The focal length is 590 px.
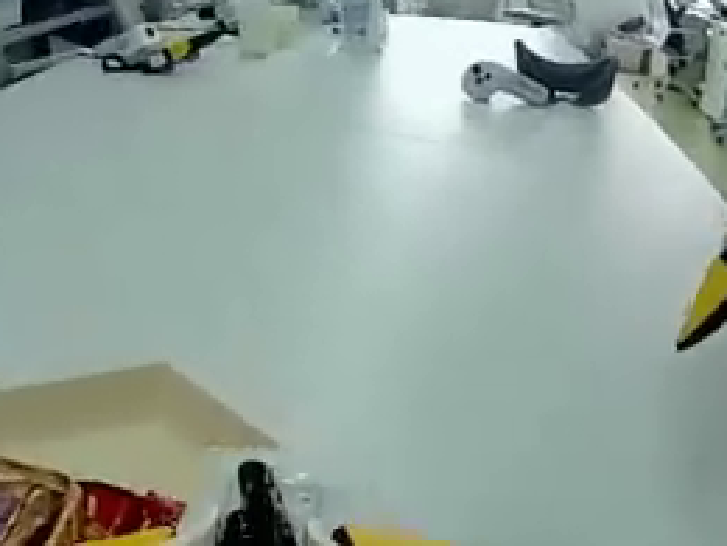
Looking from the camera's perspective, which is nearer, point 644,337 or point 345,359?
point 345,359

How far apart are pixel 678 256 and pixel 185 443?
16.64 inches

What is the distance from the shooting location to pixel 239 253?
0.437 m

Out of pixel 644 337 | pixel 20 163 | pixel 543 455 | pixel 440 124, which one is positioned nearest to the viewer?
pixel 543 455

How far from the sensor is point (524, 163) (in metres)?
0.626

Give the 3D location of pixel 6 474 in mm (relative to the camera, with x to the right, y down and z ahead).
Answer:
(-156, 92, 218)

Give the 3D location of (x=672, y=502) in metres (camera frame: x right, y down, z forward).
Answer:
(0.160, 0.112, 0.253)

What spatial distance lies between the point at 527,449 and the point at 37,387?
0.811 ft

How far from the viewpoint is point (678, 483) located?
0.263 meters

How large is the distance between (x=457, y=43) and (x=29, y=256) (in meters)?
1.120

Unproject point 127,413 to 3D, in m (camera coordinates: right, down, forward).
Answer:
(-0.114, 0.069, 0.267)

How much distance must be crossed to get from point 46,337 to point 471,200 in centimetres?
37.7

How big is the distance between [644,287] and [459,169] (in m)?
0.244

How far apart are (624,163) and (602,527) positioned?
51.1cm

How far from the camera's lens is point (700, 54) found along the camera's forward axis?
3909 mm

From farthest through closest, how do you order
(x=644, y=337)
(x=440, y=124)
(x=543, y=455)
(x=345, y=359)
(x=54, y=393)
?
1. (x=440, y=124)
2. (x=644, y=337)
3. (x=345, y=359)
4. (x=543, y=455)
5. (x=54, y=393)

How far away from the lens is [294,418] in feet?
0.971

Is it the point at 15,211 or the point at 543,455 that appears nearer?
the point at 543,455

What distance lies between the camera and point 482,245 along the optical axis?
46.3cm

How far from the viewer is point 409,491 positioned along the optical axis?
0.856ft

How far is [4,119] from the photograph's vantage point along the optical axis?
77.2 centimetres

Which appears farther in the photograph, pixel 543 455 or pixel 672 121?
pixel 672 121

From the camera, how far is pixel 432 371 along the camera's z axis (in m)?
0.334
